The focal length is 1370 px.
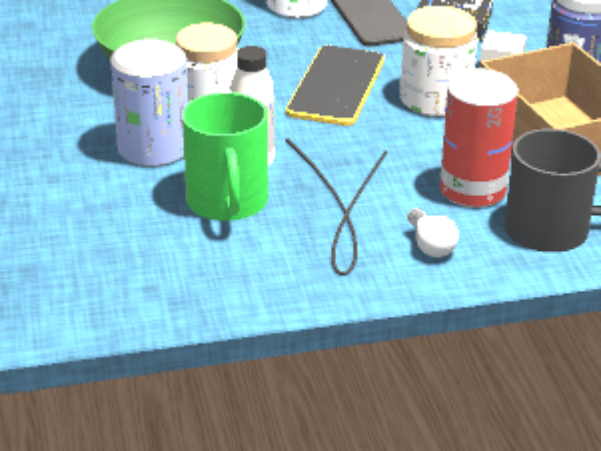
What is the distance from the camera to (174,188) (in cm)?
135.3

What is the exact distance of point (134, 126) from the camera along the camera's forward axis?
1.356m

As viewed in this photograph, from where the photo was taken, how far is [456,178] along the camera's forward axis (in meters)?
1.315

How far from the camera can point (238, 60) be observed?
1.326 metres

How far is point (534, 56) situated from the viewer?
145.4 cm

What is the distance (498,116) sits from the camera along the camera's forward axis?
49.95 inches

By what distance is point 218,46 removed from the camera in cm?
137.9

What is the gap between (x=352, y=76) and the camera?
152.5cm

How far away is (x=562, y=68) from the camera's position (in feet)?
4.854
